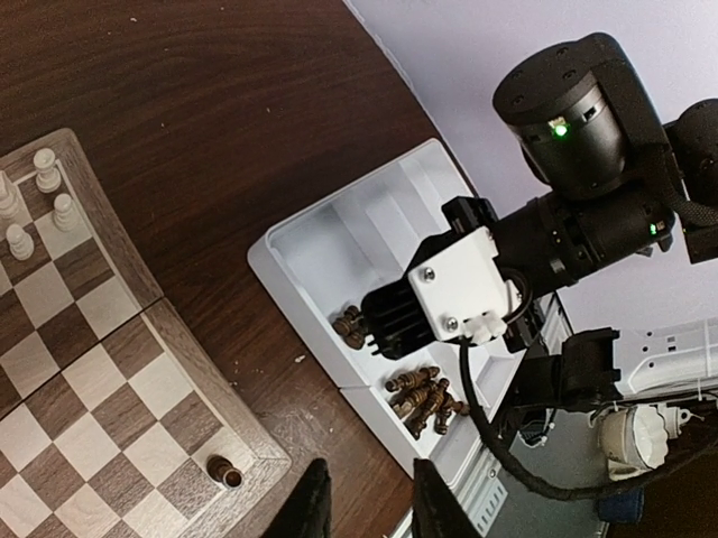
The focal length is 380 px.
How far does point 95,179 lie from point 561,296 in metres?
0.663

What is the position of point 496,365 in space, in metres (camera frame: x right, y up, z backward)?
(0.150, -0.101, -0.421)

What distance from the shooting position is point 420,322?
172 mm

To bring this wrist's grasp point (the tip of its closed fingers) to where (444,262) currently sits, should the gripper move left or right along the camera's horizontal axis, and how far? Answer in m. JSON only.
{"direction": "right", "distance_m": 0.036}

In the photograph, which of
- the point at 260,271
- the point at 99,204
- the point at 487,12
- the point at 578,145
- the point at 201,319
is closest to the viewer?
the point at 578,145

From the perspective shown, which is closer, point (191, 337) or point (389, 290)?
point (389, 290)

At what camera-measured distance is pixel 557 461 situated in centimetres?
48.8

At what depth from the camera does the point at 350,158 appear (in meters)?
0.381

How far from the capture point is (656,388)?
305mm

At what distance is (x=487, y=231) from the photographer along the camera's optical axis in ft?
0.705

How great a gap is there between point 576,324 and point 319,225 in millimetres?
522

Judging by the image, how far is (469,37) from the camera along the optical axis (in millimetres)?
460

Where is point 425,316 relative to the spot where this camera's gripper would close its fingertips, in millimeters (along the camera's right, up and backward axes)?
(25, 36, -79)

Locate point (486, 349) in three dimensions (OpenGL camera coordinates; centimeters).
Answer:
(14.1, -8.3, -43.4)

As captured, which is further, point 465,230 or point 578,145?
point 465,230

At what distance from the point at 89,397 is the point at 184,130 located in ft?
0.712

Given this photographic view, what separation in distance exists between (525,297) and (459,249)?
5.6 centimetres

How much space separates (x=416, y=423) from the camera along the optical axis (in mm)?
327

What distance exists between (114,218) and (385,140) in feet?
1.022

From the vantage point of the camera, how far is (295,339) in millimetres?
292

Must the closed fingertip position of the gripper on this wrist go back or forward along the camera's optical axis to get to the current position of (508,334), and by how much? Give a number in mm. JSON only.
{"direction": "forward", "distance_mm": 120}

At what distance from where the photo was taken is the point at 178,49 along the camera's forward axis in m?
0.281

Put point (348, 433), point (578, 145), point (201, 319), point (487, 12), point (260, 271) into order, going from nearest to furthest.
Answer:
point (578, 145)
point (201, 319)
point (260, 271)
point (348, 433)
point (487, 12)

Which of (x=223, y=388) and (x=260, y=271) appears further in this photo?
(x=260, y=271)

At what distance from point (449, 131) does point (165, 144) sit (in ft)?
1.443

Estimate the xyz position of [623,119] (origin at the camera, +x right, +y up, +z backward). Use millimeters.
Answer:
(114, 72, -133)

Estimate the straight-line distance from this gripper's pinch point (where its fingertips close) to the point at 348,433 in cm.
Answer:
21.9
